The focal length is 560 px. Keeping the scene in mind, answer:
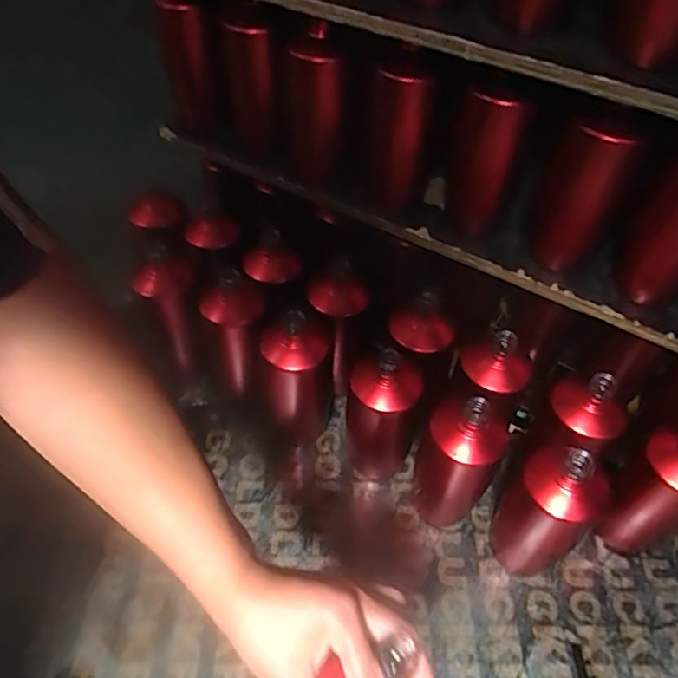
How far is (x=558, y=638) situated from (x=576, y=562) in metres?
0.089

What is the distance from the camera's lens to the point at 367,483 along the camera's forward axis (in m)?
0.700

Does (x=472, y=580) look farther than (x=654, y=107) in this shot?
Yes

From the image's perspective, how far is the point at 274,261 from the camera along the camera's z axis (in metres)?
0.703

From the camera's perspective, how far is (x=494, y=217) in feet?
2.382

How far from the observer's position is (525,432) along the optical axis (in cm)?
75.0

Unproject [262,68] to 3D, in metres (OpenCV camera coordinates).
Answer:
(-0.087, -0.306, 0.633)

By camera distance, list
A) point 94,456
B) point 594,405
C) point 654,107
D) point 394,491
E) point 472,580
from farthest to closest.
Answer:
point 394,491 → point 472,580 → point 594,405 → point 654,107 → point 94,456

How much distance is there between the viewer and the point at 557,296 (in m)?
0.614

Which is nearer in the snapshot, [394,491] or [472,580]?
[472,580]

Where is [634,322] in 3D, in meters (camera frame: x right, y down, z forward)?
(0.309, -0.018, 0.580)

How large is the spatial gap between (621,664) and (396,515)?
274mm

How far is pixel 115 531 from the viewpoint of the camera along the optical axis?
646 millimetres

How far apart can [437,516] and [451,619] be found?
4.44 inches

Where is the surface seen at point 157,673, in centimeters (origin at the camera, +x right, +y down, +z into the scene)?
(-18.2, 33.5, 55.9)

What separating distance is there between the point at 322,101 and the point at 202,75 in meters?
0.183

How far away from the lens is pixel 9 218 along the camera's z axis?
0.880 ft

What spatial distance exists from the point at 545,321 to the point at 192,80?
0.591 metres

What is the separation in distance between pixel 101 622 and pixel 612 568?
0.565 m

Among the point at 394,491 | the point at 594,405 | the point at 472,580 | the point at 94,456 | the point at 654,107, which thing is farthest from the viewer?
the point at 394,491

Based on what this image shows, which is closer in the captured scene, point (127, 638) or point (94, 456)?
point (94, 456)

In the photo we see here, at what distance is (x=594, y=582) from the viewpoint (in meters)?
0.624

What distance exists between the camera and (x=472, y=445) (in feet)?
1.768
